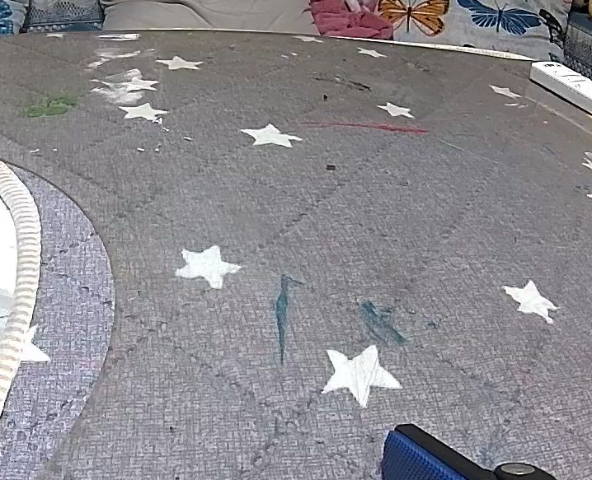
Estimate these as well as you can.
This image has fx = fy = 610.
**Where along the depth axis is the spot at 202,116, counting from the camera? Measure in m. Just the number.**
0.32

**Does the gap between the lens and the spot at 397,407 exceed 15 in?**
No.

